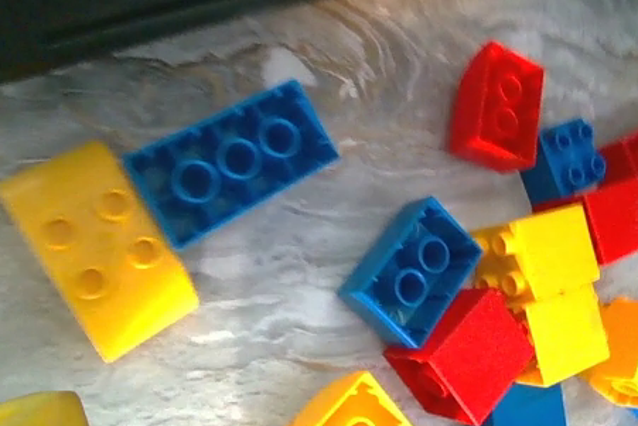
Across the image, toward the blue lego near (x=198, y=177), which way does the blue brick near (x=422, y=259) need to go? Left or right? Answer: left
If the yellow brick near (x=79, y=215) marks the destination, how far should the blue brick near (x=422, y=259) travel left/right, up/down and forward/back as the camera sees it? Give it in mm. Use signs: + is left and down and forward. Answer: 104, -18, -59
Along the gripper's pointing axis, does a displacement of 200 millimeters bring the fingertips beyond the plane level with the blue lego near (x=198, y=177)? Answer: yes
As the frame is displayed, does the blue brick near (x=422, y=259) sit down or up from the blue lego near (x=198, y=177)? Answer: down
